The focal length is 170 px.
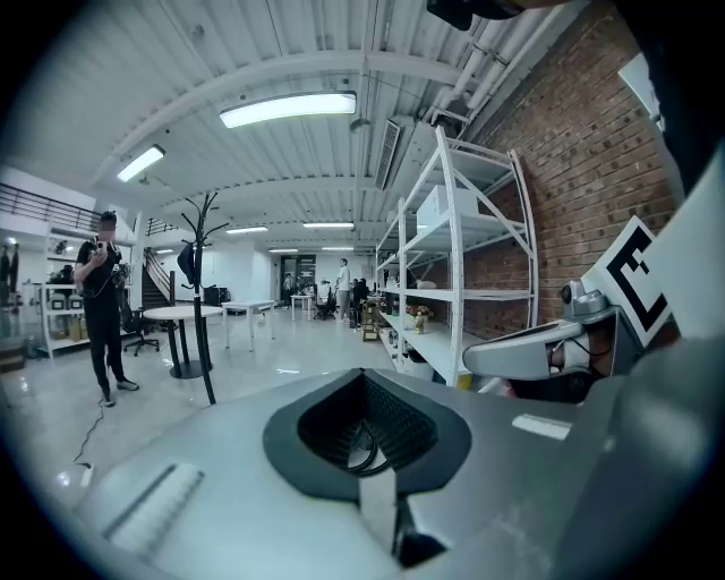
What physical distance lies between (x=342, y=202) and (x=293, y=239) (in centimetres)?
242.1

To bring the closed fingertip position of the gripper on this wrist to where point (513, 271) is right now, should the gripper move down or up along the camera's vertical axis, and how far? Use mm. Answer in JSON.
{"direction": "up", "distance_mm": 171}

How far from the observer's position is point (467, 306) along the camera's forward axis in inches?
61.89

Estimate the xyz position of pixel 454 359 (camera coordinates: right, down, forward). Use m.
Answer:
(0.446, 0.348, 0.728)

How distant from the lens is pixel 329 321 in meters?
4.997

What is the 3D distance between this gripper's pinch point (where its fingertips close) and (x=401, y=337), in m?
1.673

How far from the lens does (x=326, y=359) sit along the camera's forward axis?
7.511 feet

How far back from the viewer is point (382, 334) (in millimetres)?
2999

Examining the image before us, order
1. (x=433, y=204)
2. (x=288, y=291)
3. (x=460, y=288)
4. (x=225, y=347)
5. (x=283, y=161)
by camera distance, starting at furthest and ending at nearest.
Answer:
(x=288, y=291) > (x=225, y=347) > (x=283, y=161) > (x=433, y=204) > (x=460, y=288)

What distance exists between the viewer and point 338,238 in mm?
5266

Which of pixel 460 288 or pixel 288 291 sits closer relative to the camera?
pixel 460 288

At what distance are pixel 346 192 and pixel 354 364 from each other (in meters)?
3.092

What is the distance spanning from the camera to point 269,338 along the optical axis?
3.094 m

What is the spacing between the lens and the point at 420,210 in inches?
51.05

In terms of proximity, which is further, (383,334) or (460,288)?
(383,334)

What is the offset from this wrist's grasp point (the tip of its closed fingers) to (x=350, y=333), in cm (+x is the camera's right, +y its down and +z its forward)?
(-25.5, 98.0, 362.7)

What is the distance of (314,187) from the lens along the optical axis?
8.401ft

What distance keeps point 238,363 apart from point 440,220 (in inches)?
106.72

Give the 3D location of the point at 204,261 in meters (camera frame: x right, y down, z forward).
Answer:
(-5.531, -0.925, 4.757)

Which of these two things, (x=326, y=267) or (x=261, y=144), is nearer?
(x=261, y=144)

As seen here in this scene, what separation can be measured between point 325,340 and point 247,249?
4.167 m

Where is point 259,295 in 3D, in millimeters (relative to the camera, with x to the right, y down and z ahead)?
(-3274, 251, 5054)

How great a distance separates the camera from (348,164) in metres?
2.283

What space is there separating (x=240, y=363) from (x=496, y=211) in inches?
117.27

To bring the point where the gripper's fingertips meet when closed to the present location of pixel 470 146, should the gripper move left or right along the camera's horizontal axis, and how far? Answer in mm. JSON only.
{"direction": "right", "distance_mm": 652}

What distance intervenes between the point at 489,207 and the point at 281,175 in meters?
2.964

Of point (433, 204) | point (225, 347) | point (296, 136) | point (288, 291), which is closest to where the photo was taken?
point (433, 204)
